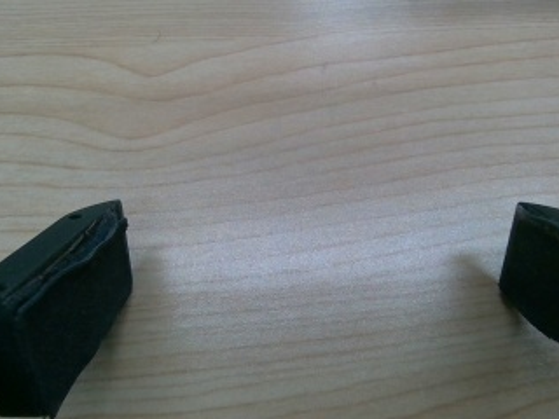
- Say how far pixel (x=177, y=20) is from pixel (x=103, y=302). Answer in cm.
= 10.7
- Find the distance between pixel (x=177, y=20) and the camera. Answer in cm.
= 13.7
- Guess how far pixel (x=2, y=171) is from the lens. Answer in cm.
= 11.2
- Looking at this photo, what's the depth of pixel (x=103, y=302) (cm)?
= 7.4
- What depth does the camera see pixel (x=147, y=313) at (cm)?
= 9.6
